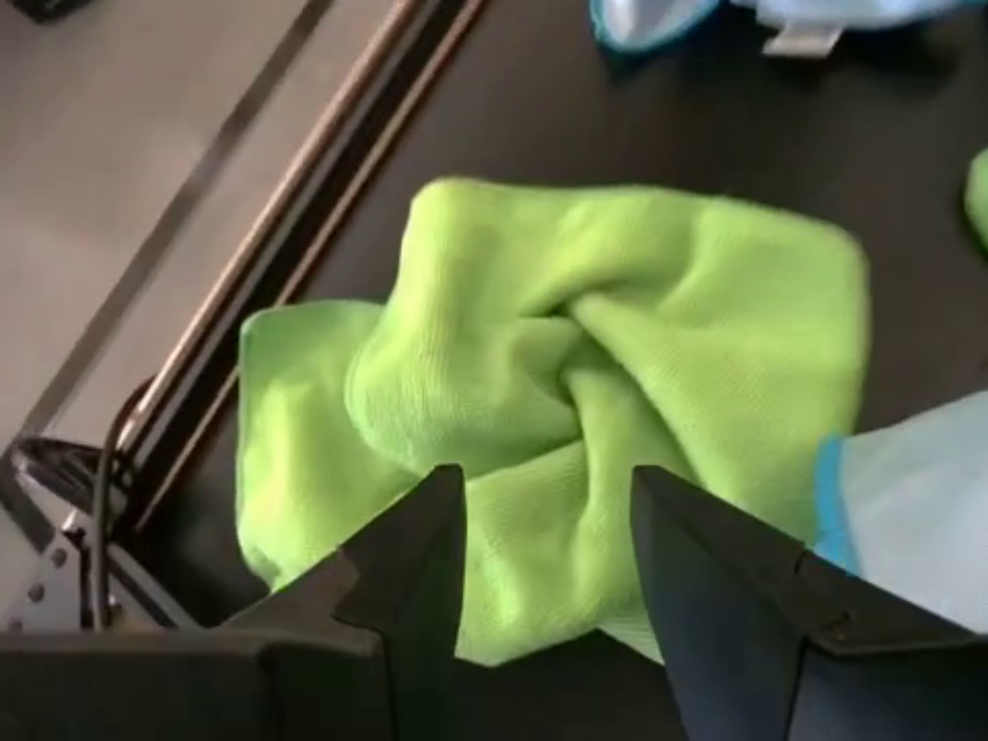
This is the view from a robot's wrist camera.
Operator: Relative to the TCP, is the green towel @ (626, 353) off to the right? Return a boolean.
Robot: true
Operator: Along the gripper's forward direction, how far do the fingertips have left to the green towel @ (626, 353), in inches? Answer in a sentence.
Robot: The remaining forward travel before the fingers are even with the green towel @ (626, 353) is 5.1 inches.
